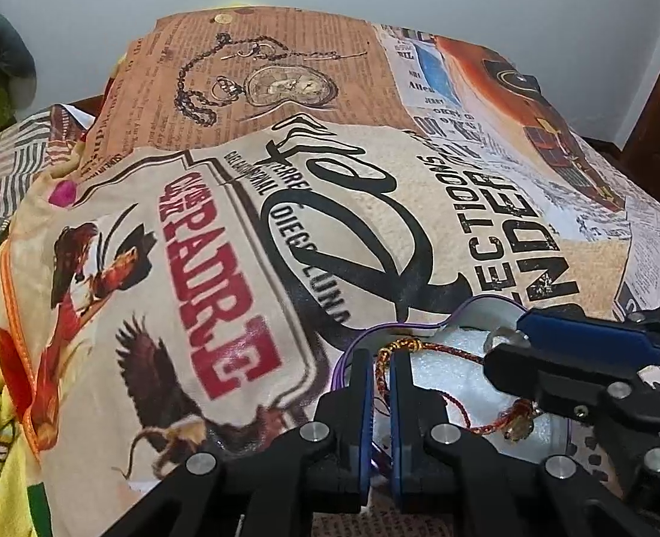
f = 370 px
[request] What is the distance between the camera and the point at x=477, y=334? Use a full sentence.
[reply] The photo places the point at x=477, y=334 at a depth of 15.9 centimetres.
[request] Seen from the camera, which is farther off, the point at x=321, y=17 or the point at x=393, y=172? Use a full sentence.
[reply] In terms of distance to the camera, between the point at x=321, y=17 and the point at x=393, y=172 the larger belongs to the point at x=321, y=17.
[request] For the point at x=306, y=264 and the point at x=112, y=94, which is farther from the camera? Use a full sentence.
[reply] Between the point at x=306, y=264 and the point at x=112, y=94, the object deeper in the scene is the point at x=112, y=94.
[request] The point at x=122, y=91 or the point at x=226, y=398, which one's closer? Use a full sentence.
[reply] Of the point at x=226, y=398 and the point at x=122, y=91, the shallower in depth is the point at x=226, y=398.
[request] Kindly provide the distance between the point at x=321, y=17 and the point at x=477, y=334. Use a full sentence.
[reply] Between the point at x=321, y=17 and the point at x=477, y=334, the distance is 65.2 centimetres.
